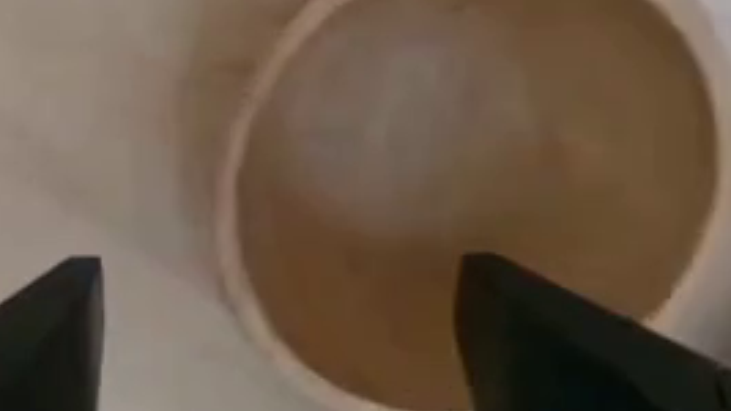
how about the tan mug at <477, 176>, is it farther than 10 cm from the camera
Return JSON. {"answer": true}
Please report the distance between the lens and the spot at <220, 190>. Answer in cm. A rough figure will do. Return JSON. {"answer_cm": 14}
If you measured from the camera, how much farther would the spot at <318, 256> be than the spot at <496, 289>, in cm? A rough figure will do. Return JSON. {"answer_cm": 10}
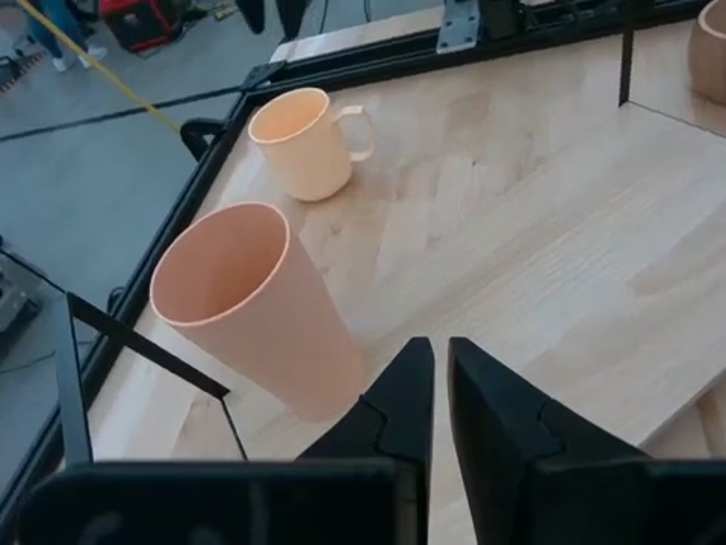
how about the orange cup at <248, 311>, is it farther than 35 cm from the camera
Return JSON. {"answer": false}
Please report the distance between the lens and the spot at <77, 286>. Answer in cm. A rough figure will do. Return JSON. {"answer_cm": 214}
If you measured from the camera, how much farther would the spot at <11, 80> be than the spot at <285, 305>, in cm? A rough figure will do. Return JSON. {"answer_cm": 430}
